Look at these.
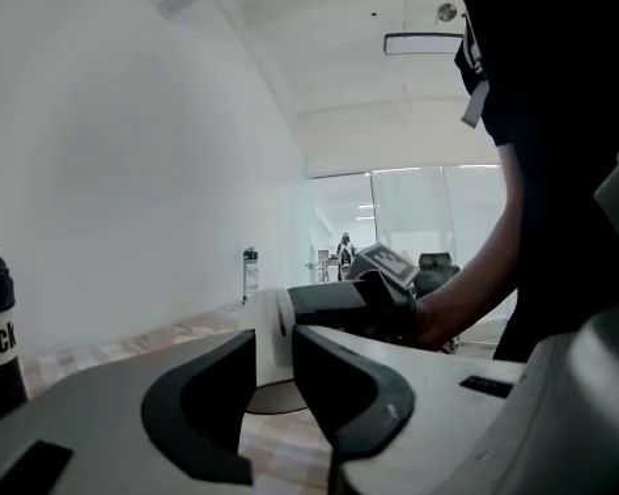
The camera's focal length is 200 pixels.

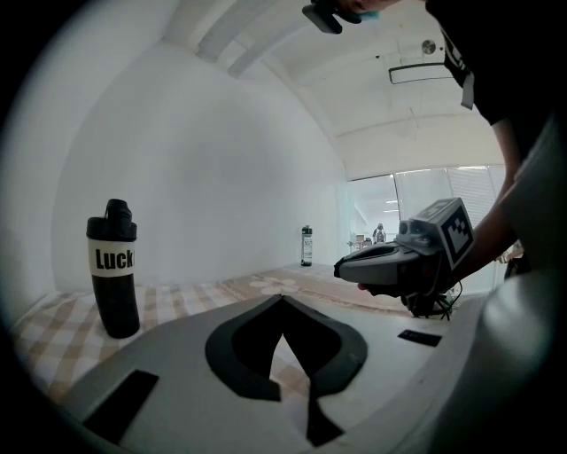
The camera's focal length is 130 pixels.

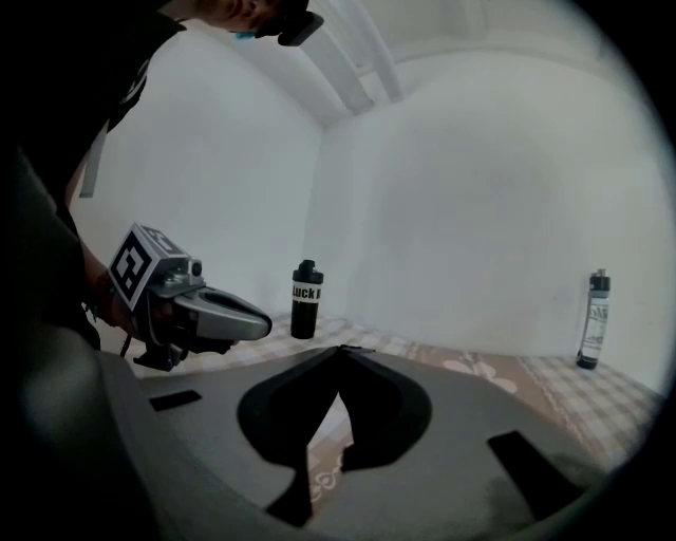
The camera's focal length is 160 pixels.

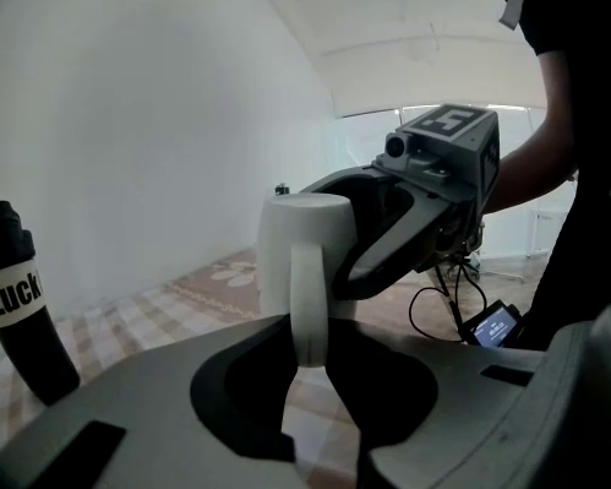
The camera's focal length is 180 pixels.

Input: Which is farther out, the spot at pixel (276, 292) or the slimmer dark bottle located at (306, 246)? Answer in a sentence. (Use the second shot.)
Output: The slimmer dark bottle located at (306, 246) lies farther out.
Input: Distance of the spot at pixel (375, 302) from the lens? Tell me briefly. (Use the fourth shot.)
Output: About 30.4 cm.
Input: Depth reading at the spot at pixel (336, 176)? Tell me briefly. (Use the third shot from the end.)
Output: About 184.7 cm.
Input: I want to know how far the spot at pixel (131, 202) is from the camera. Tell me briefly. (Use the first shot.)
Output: Roughly 37.7 cm.
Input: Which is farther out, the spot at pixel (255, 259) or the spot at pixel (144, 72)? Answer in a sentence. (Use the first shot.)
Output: The more distant is the spot at pixel (255, 259).
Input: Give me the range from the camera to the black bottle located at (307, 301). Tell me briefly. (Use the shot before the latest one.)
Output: 41.1 cm from the camera.
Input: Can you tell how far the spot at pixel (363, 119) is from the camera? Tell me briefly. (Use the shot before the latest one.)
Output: 66.2 cm from the camera.
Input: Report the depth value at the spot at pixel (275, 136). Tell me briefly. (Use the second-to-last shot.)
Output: Maybe 58.9 cm.
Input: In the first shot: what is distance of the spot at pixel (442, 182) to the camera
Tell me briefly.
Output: Close to 304.4 cm.
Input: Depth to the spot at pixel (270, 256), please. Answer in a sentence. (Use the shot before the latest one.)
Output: It's about 65.3 cm away.
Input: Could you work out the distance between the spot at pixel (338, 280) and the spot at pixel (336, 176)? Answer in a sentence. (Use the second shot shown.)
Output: My estimate is 173.4 cm.
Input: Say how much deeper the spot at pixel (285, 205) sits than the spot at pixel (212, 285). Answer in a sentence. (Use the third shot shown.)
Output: The spot at pixel (285, 205) sits 21.7 cm further back.
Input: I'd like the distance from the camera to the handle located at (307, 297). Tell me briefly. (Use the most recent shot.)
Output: Looks like 8.9 cm.
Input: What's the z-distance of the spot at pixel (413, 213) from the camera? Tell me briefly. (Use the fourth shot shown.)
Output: Roughly 10.3 cm.
